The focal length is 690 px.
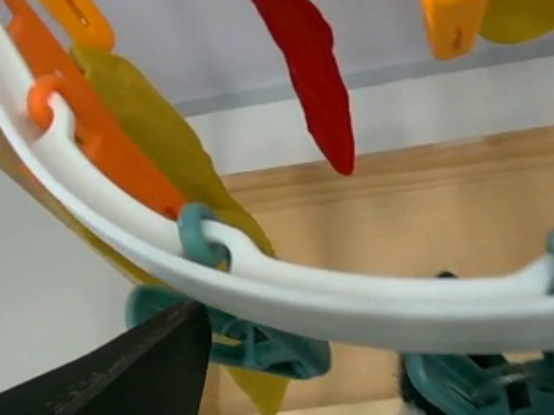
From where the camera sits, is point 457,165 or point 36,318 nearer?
point 457,165

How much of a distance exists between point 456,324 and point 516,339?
10 millimetres

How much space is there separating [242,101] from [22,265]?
279 millimetres

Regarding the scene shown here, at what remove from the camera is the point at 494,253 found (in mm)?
575

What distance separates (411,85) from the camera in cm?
70.3

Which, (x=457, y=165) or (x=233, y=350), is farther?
(x=457, y=165)

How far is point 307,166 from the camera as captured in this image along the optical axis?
0.620 meters

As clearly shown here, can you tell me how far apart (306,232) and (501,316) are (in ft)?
1.785

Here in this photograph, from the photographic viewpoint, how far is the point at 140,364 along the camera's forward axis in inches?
4.57

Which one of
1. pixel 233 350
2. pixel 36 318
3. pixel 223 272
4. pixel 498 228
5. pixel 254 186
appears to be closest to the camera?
pixel 223 272

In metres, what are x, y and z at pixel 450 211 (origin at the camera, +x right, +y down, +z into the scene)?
(0.157, 0.003, 0.608)

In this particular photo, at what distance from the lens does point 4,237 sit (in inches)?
29.63

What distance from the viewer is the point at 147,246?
0.418 ft

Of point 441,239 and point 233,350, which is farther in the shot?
point 441,239

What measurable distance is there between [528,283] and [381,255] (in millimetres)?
513

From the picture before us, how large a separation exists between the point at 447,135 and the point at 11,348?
1.506ft

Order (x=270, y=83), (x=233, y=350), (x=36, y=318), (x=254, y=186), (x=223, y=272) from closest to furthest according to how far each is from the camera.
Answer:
(x=223, y=272) → (x=233, y=350) → (x=254, y=186) → (x=36, y=318) → (x=270, y=83)

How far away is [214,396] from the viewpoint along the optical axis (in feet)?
1.931

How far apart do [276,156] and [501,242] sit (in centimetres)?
24.6

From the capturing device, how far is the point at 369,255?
611mm

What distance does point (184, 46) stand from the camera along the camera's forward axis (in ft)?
2.370

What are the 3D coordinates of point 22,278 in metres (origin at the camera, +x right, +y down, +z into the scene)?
(-0.248, 0.070, 0.719)

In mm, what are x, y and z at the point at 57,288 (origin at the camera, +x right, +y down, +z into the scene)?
(-209, 79, 699)
